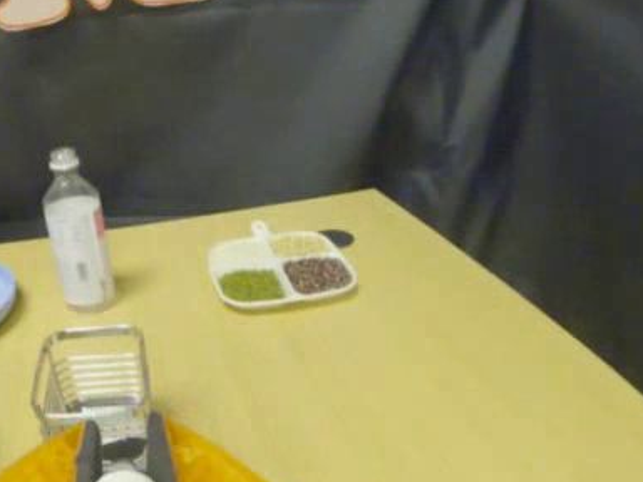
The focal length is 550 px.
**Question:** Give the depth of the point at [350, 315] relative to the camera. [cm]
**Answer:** The camera is 57.0 centimetres from the point at [350, 315].

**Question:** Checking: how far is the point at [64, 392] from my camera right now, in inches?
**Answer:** Maybe 14.9 inches.

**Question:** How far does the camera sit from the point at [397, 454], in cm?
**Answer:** Close to 40.7 centimetres.

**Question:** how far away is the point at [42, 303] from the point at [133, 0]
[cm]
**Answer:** Roughly 51.7 centimetres.

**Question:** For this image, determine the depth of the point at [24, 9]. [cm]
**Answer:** 64.3 centimetres from the camera.

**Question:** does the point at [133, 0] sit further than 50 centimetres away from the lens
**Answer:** yes

